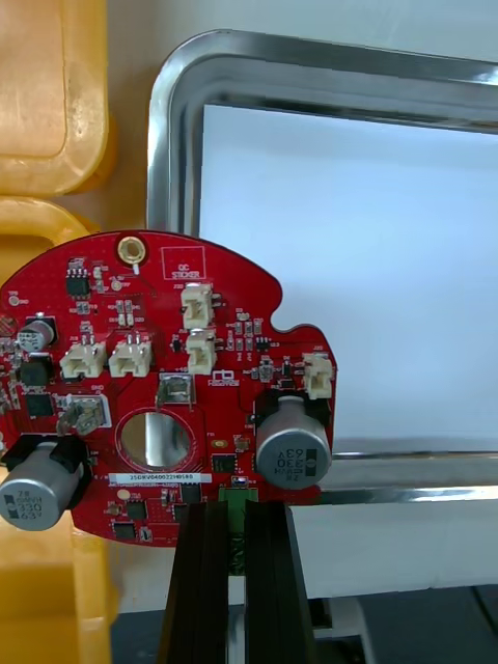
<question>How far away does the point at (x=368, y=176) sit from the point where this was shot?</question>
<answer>9.4 in</answer>
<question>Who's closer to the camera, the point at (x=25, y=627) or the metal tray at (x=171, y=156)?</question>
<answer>The metal tray at (x=171, y=156)</answer>
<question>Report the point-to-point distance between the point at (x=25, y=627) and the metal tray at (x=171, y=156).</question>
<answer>12.5 in</answer>
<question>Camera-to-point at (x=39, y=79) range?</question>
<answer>6.0 in</answer>
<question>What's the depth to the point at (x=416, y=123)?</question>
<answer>9.2 in</answer>
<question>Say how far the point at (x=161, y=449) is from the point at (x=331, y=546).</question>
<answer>6.5 in</answer>
